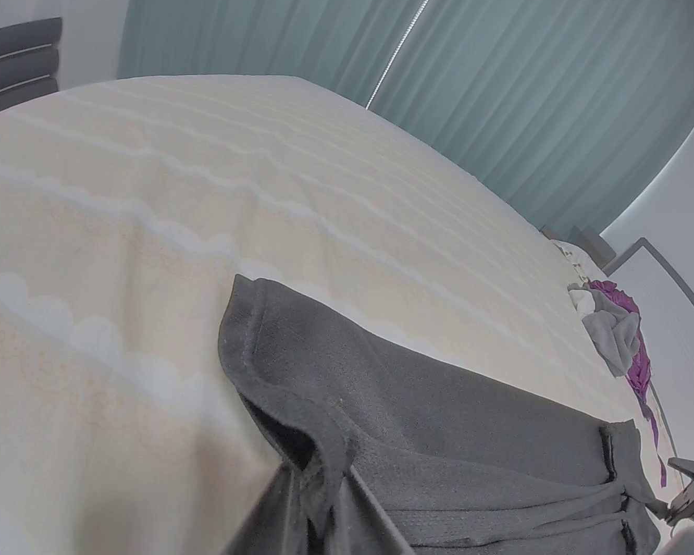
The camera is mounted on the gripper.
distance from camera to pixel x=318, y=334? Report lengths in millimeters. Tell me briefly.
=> Pixel x=318, y=334 has a depth from the camera of 126 mm.
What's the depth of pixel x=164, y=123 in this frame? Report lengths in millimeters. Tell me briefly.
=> Looking through the camera, pixel x=164, y=123 is about 231 mm away.
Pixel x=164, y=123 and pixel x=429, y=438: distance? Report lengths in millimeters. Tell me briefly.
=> In the real scene, pixel x=164, y=123 and pixel x=429, y=438 are separated by 353 mm, point to point.
